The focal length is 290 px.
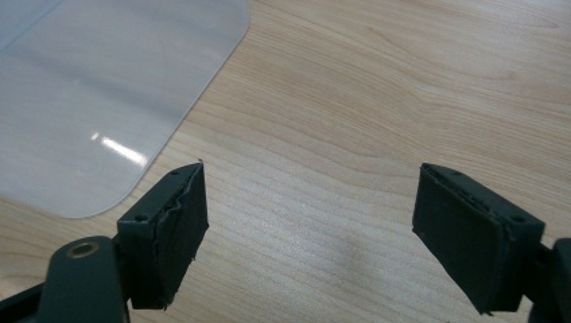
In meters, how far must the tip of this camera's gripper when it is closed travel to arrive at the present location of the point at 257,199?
0.044

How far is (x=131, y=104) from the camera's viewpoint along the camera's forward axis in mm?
170

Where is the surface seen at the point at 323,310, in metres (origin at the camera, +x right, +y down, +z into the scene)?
(0.017, 0.065, 0.127)

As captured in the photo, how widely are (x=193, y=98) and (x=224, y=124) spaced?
26 mm

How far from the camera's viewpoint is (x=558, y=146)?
16.6 cm

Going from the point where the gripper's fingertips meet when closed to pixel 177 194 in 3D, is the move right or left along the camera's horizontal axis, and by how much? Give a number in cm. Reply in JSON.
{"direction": "left", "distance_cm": 3.7}

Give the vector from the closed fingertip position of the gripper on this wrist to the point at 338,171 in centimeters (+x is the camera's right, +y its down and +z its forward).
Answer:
(2.0, -0.1, 4.3)

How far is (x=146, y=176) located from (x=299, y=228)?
0.083 metres

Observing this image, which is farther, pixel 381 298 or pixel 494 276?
pixel 381 298

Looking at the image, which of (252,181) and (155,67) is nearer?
(252,181)

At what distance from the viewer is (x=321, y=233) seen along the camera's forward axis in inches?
5.58

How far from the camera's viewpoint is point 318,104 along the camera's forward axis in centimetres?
17.4

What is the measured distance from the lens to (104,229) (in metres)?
0.138

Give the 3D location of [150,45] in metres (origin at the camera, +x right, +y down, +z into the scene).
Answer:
(-0.089, -0.076, 0.191)

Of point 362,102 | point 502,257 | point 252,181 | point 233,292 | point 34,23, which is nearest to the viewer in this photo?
point 502,257

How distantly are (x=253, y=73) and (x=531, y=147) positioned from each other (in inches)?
6.60

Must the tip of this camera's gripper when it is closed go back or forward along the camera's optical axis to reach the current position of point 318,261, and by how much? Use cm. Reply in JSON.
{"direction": "forward", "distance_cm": 2.4}

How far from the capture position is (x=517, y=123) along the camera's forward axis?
172 mm

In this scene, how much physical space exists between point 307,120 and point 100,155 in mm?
114

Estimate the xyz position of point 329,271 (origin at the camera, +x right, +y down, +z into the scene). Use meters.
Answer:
(0.020, 0.051, 0.134)

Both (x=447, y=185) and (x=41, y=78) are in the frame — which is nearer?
(x=447, y=185)

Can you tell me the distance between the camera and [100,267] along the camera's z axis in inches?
2.24

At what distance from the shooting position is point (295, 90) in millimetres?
178

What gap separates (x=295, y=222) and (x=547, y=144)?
152 millimetres

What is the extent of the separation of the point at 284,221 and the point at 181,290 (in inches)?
2.19

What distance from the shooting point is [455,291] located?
0.432 feet

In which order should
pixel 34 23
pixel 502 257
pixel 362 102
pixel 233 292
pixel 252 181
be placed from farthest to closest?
pixel 34 23
pixel 362 102
pixel 252 181
pixel 233 292
pixel 502 257
